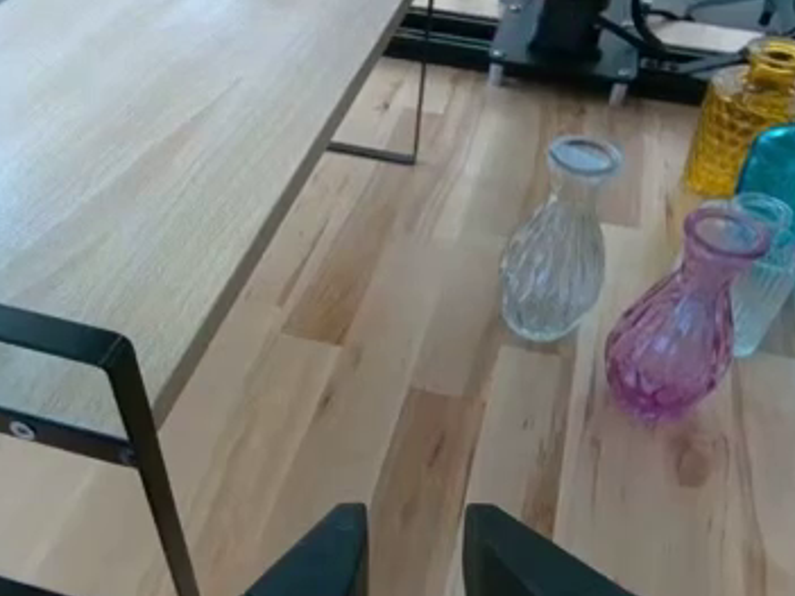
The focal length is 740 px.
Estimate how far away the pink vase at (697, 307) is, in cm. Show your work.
Real span ≈ 11.2 cm
Edges: (628, 412), (755, 221)
Apparent span = √((755 - 628)² + (412 - 221)²) = 229 px
Depth = focal length · real span / apparent span = 740 · 11.2 / 229 = 36.2 cm
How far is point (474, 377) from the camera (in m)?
0.417
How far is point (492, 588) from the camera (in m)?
0.087
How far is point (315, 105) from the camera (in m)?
0.317
